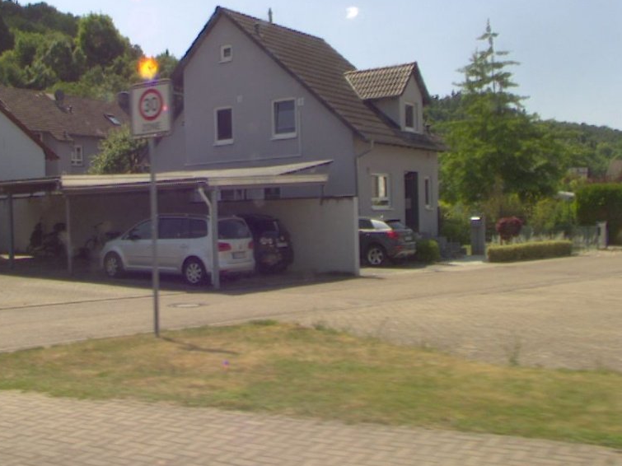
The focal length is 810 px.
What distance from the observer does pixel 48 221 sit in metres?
28.6

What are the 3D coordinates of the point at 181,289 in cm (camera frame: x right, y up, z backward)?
(-299, -125, -1844)

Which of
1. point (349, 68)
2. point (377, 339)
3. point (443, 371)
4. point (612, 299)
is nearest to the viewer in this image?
point (443, 371)

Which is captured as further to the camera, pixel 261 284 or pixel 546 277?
pixel 546 277

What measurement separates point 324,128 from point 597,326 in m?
17.6

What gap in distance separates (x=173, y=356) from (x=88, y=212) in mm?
20404

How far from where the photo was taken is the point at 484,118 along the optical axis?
49.1 m

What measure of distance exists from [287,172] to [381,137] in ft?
17.4

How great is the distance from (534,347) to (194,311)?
590 centimetres

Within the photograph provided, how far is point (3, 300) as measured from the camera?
50.7 feet

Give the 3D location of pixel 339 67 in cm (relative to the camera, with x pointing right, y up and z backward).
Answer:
(113, 670, -3454)

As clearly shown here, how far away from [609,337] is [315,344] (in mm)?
4319

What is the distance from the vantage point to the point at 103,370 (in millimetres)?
7535

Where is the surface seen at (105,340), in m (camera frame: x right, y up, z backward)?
(-2.50, -1.26, -9.62)

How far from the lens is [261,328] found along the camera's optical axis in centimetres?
1120

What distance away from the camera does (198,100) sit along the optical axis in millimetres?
31493

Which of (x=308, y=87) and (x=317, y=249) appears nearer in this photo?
(x=317, y=249)

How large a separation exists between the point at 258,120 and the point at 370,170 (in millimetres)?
4519

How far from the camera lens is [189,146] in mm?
31763

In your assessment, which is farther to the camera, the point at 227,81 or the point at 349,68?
the point at 349,68

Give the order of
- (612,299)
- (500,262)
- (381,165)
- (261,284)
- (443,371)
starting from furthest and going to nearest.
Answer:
(381,165)
(500,262)
(261,284)
(612,299)
(443,371)

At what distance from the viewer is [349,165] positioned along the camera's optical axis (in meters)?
28.3

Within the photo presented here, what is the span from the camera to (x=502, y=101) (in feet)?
166
